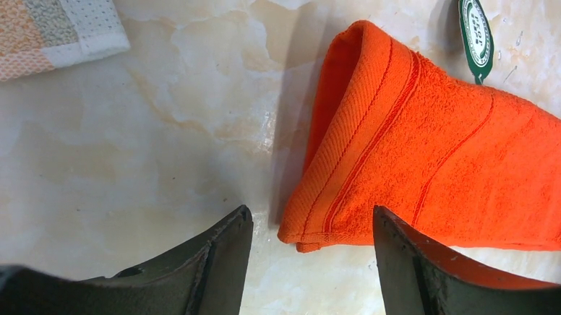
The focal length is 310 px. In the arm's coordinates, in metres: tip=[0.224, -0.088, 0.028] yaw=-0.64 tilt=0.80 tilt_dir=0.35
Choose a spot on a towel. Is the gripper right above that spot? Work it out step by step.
Towel: at (433, 147)
Spot straight below the gripper: (307, 211)
Error right in the picture ≈ 0.083 m
Error up in the picture ≈ 0.026 m
Picture right, in the arm's axes = (cos(yaw), sin(yaw)) = (cos(-0.64), sin(-0.64)) = (0.802, -0.597)
Picture up, in the arm's axes = (-sin(yaw), cos(yaw)) = (0.597, 0.802)
Move = error right × picture right + error up × picture up = 0.083 × (0.802, -0.597) + 0.026 × (0.597, 0.802) = (0.082, -0.029) m
Goal = tip + move = (0.224, -0.088) + (0.082, -0.029) = (0.306, -0.117) m
Length of the move = √(0.082² + (-0.029)²) = 0.087 m
Lined up (within 0.02 m)? 0.087 ≥ 0.02, so no
